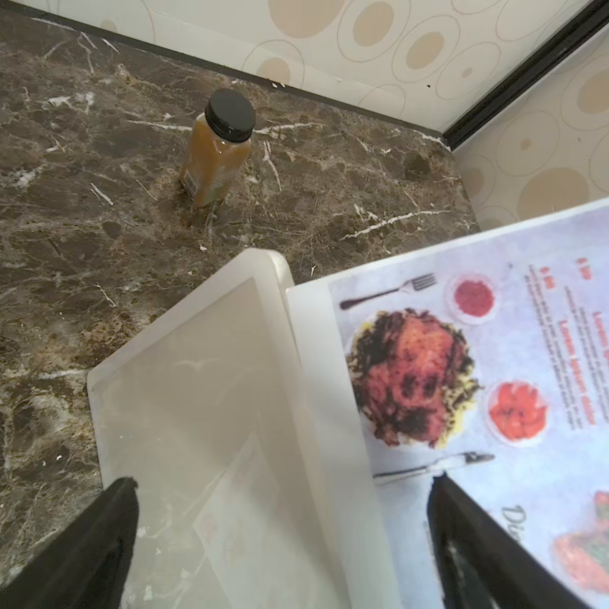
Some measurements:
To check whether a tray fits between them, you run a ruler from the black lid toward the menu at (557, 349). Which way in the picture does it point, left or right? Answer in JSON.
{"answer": "right"}

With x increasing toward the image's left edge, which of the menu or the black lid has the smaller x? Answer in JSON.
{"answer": "the menu"}

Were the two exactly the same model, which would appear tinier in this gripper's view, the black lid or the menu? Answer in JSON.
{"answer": "the black lid"}

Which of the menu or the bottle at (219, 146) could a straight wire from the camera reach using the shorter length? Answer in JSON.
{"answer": "the menu"}

